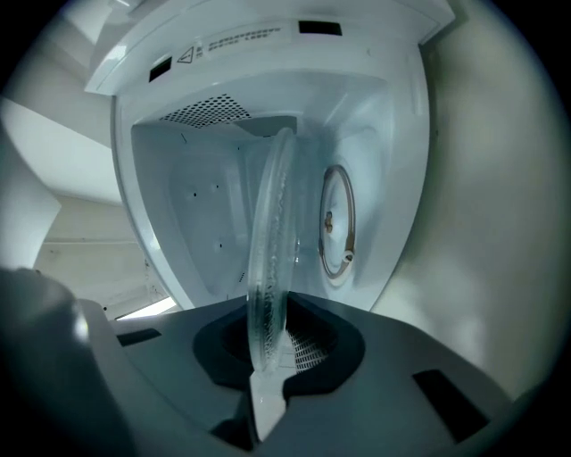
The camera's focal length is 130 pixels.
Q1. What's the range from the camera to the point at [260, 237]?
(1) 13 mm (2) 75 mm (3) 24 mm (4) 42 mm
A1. 2

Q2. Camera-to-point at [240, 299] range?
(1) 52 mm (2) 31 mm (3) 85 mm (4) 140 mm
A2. 3

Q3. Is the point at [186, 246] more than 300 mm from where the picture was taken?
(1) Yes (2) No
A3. 2

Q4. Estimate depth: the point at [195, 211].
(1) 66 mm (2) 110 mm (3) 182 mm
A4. 3

